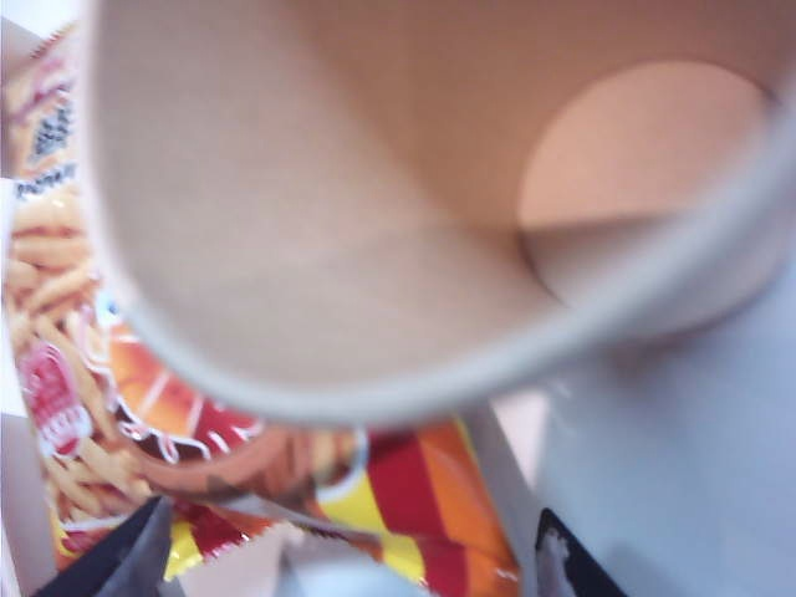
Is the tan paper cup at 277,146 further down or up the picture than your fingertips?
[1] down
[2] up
[2] up
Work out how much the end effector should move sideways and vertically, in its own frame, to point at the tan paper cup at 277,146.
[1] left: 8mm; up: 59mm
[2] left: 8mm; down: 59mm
[1] left: 8mm; up: 59mm
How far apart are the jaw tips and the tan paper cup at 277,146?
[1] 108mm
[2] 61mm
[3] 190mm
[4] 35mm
[2] 61mm
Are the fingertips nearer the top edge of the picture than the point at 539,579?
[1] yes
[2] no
[1] yes
